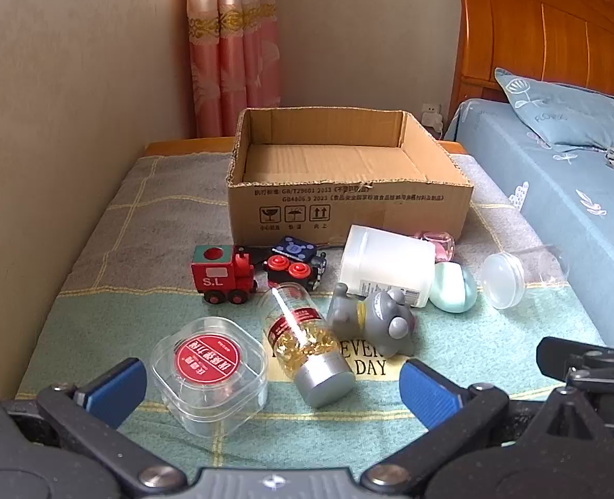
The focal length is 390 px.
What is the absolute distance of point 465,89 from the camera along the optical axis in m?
1.316

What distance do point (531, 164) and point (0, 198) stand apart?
1.107 m

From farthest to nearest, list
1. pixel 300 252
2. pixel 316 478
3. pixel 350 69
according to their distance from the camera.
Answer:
pixel 350 69 > pixel 300 252 > pixel 316 478

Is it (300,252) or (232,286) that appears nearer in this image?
(232,286)

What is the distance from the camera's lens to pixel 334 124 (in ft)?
1.872

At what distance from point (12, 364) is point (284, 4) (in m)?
1.450

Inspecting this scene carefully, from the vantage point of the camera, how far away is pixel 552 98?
3.816 feet

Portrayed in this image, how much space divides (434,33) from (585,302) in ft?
3.879

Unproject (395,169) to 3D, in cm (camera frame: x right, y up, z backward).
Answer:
(12.4, 11.2, -52.9)

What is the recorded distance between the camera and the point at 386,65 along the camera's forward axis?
143.1 cm

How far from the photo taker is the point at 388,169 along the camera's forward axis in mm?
529

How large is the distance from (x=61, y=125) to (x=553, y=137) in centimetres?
129.2

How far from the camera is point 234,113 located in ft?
2.862

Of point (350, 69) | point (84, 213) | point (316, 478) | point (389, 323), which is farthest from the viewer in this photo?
point (350, 69)

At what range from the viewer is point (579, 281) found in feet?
2.311

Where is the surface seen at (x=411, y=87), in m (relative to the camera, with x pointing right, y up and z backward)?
(0.444, 0.677, -1.491)

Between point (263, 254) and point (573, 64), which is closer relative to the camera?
point (263, 254)

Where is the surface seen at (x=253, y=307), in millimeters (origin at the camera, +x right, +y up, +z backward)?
(-47, -51, -342)

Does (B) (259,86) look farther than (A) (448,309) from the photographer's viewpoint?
Yes

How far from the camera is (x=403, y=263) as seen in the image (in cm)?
33.4

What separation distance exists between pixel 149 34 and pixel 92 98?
0.877ft

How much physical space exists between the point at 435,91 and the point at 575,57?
0.684m

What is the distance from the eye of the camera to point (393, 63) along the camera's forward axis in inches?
56.05
